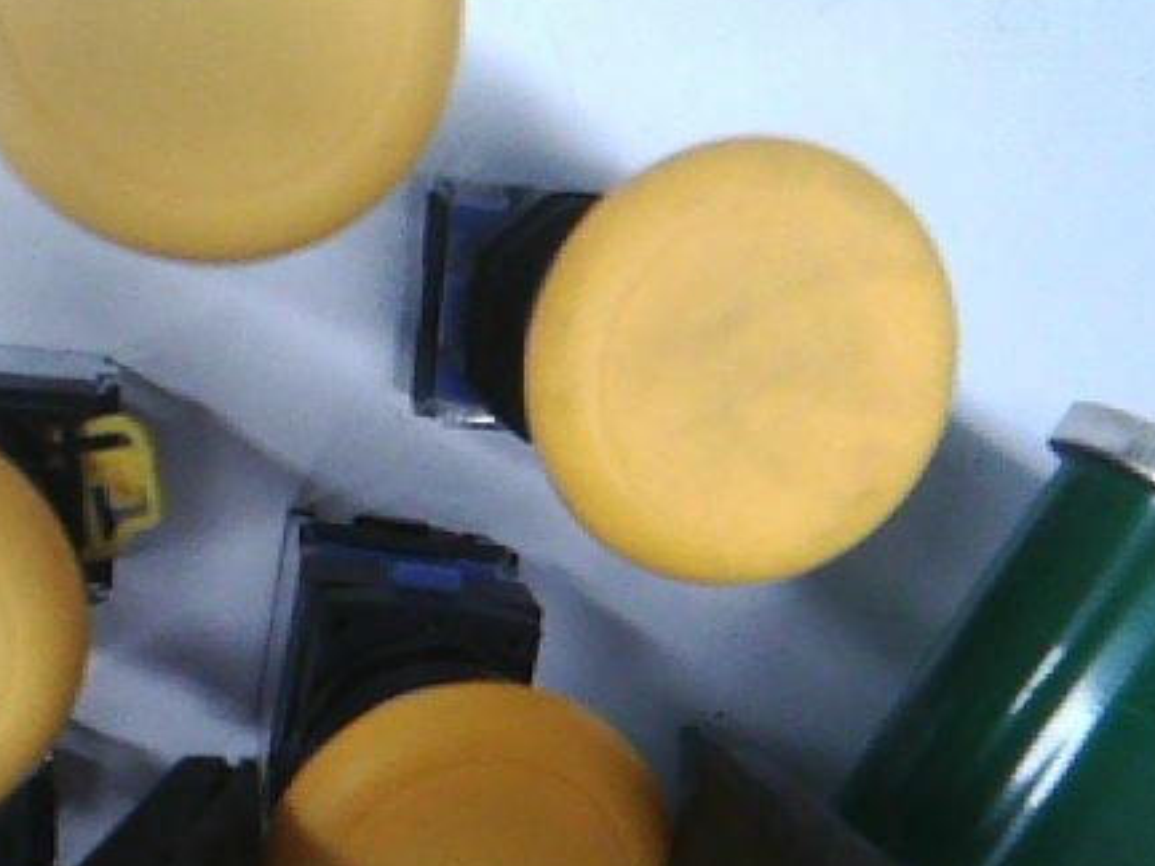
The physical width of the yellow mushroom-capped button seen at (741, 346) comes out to 3.7 cm.
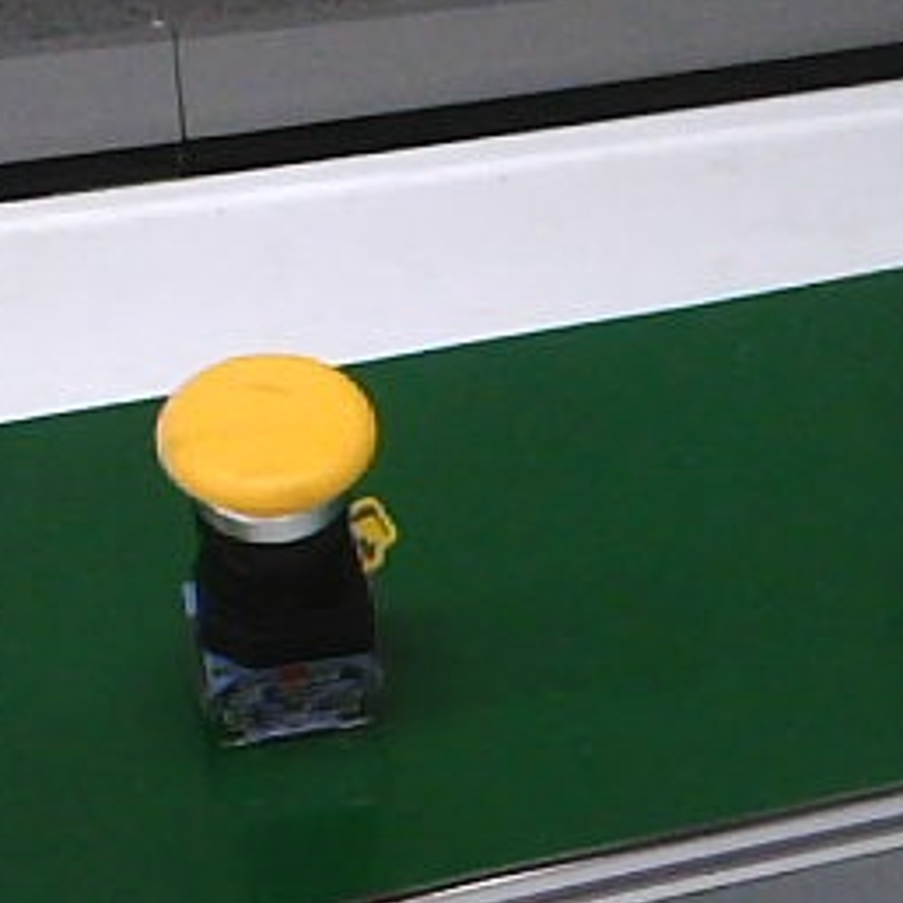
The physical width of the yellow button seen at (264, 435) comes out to 3.8 cm.
